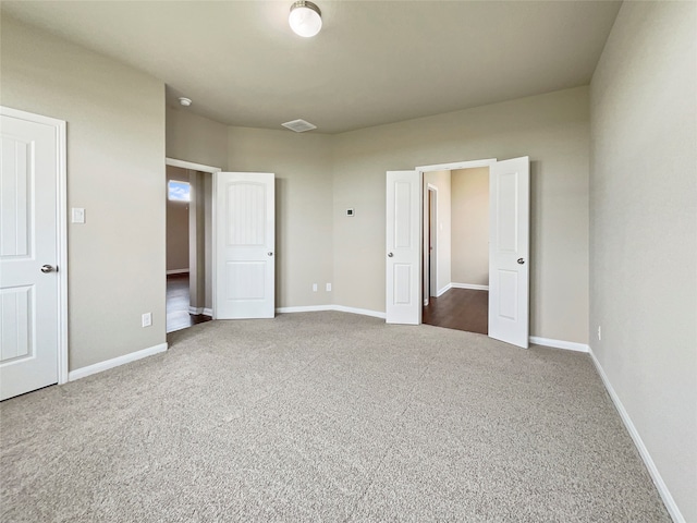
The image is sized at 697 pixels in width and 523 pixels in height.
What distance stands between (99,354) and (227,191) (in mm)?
2536

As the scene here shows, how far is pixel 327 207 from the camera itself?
5.11m

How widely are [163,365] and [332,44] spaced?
10.4ft

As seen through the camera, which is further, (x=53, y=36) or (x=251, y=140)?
(x=251, y=140)

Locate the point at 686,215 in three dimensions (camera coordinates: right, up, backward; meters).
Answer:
(1.38, 0.19, -1.30)

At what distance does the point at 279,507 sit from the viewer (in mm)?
1387

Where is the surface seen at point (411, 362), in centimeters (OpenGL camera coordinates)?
(59, -95, -300)

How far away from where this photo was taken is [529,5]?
7.09 feet

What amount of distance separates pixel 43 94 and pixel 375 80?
2.77 meters

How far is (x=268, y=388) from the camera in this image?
2471 mm

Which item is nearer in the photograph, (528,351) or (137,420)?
(137,420)

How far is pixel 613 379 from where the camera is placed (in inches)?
90.6

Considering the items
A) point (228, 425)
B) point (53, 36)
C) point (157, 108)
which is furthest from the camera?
point (157, 108)

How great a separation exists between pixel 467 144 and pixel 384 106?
3.70 feet

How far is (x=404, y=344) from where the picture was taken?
3496 mm

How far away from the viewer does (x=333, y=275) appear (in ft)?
17.0

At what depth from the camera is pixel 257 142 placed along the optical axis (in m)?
4.77

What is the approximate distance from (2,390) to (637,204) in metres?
4.35

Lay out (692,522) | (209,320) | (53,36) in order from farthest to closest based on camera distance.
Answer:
(209,320), (53,36), (692,522)

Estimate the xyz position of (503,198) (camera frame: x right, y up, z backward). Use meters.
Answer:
(1.74, 0.70, -3.57)

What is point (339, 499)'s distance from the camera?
1.43 m

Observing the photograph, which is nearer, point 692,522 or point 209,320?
point 692,522

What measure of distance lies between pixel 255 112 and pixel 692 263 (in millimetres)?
4267
